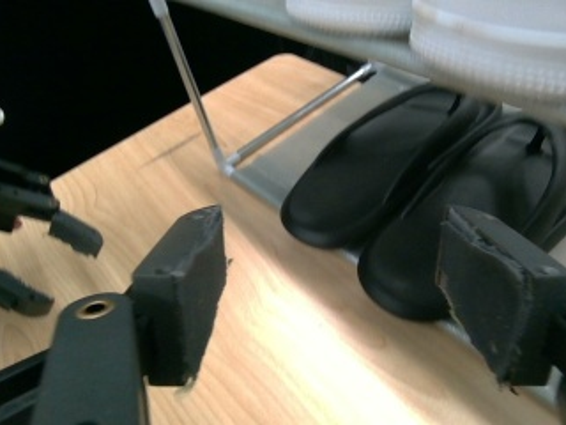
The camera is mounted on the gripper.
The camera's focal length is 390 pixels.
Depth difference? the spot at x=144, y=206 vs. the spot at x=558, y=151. 135 mm
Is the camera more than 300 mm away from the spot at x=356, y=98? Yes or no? yes
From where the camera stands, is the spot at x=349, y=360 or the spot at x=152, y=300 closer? the spot at x=152, y=300
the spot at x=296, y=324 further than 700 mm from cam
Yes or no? no
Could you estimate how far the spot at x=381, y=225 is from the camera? 309 mm
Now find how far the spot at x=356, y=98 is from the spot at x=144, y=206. 286 mm
